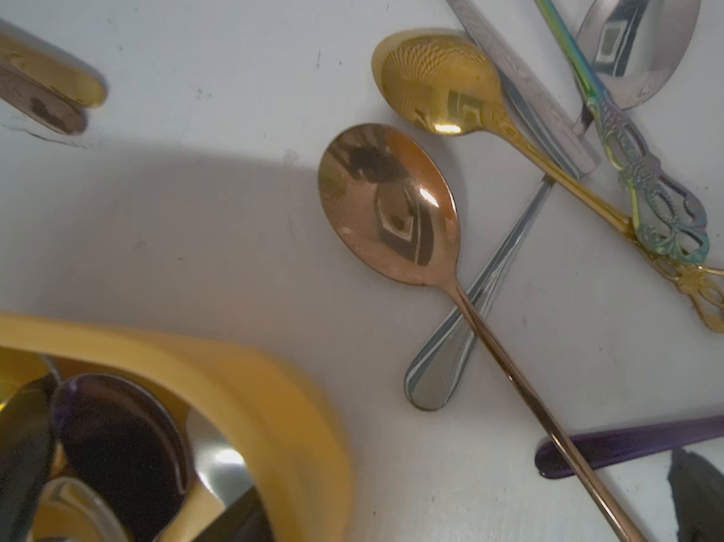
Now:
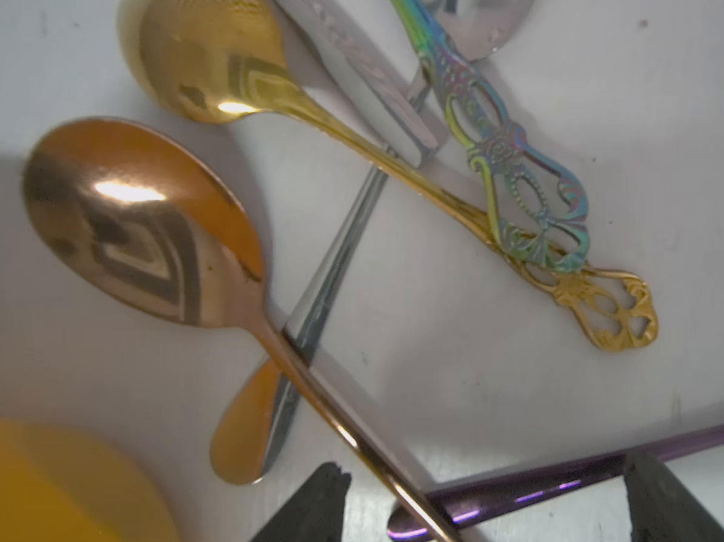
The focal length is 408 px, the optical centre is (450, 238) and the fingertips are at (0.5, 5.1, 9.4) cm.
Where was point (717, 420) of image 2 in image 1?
out of view
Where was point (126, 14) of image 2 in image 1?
[379, 59]
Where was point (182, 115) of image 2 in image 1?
[418, 129]
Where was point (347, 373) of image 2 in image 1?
[510, 333]
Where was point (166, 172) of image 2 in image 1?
[416, 166]
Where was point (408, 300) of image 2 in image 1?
[561, 280]
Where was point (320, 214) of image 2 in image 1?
[500, 210]
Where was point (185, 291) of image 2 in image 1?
[419, 253]
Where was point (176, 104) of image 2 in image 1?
[412, 121]
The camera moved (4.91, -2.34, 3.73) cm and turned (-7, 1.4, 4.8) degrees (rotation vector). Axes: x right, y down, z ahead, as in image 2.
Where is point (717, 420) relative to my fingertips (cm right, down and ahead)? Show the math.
Same point in image 1: out of view, so can't triangulate
Estimated depth ≈ 11.6 cm
Right of the camera ≈ 7.6 cm
Down from the camera ≈ 4.8 cm
Offset = (right, down, depth) - fingertips = (7.6, 4.8, 11.6) - (0.5, 5.1, 9.4) = (7.1, -0.3, 2.2) cm
Between the fingers? no
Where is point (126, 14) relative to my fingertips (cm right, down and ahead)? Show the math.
Same point in image 1: (379, 59)
Lens distortion: small
Corrected for the turn = (379, 59) rotated by (7, -1.4, -4.8) degrees = (346, 2)
Parallax in x = 346 - 126 = 220 px
Pixels from centre = 346 - 450 = -104 px
Depth = (focal length · move right - pixels from centre · move ahead) / parallax = (408 · 4.91 - (-104) · 3.73) / 220 = (2003.28 - (-387.92)) / 220 = 2391.2 / 220 = 10.9 cm
Right of the camera ≈ -8.7 cm
Down from the camera ≈ -5.6 cm
Offset = (right, down, depth) - fingertips = (-8.7, -5.6, 10.9) - (0.5, 5.1, 9.4) = (-9.2, -10.7, 1.5) cm
Between the fingers? no
